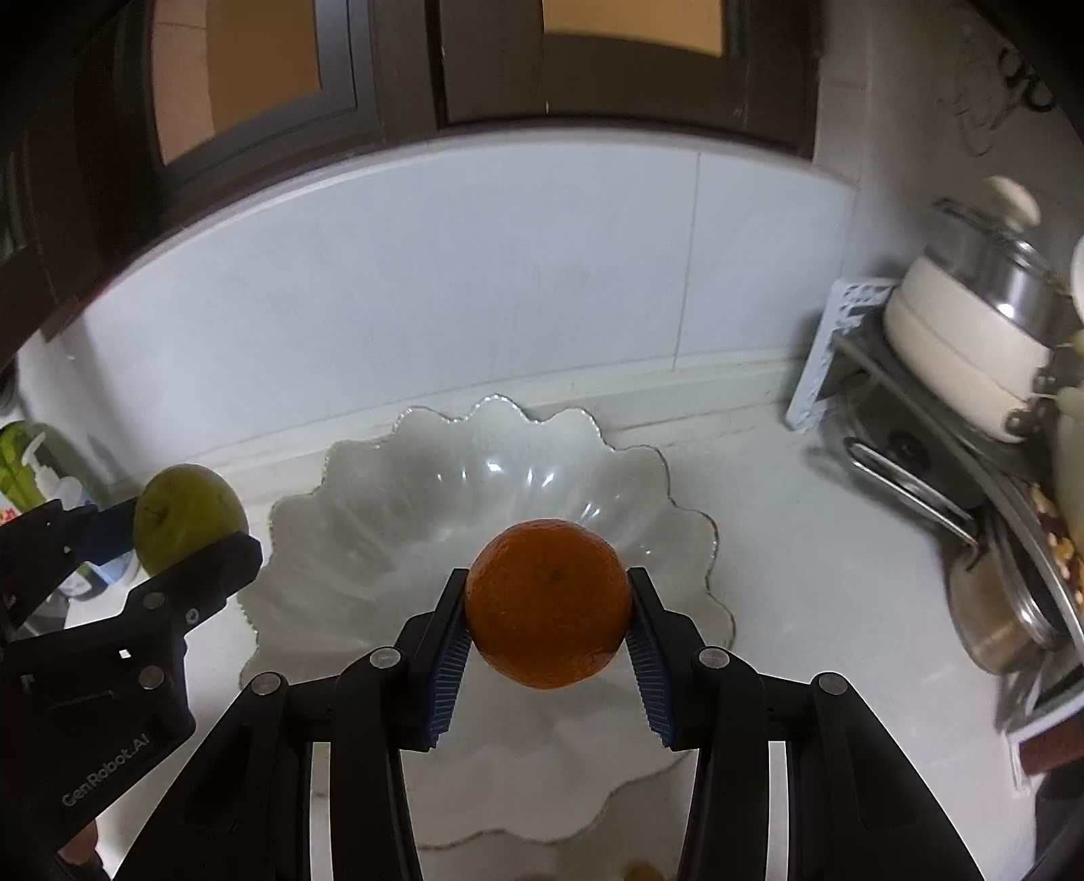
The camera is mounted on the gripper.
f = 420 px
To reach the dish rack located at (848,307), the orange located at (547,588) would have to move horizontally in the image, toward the right.
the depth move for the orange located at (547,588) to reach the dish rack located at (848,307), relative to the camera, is farther
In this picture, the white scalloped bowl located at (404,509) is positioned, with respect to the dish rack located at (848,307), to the left.
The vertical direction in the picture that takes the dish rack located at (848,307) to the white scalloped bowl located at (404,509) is down.
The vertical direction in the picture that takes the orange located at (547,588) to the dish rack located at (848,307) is up.
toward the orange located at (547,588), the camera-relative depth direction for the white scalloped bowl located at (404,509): closer
